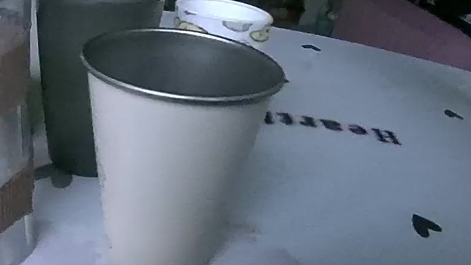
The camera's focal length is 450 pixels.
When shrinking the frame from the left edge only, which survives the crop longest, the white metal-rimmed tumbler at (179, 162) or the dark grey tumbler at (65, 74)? the white metal-rimmed tumbler
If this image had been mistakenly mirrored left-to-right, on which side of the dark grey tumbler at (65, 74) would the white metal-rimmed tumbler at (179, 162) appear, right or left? left
